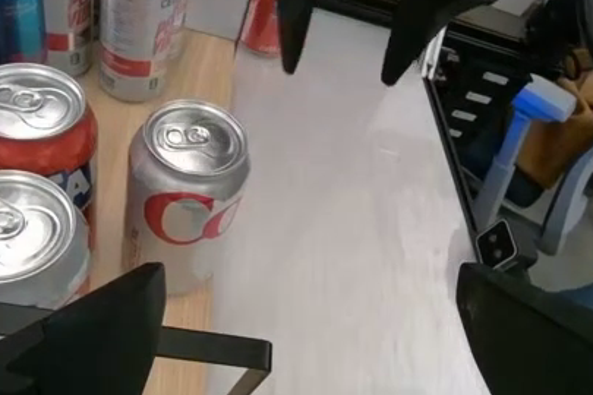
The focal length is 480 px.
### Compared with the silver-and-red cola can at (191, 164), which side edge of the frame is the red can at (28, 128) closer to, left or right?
left

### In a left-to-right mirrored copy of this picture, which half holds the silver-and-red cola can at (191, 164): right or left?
right

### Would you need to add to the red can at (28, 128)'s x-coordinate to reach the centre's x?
yes

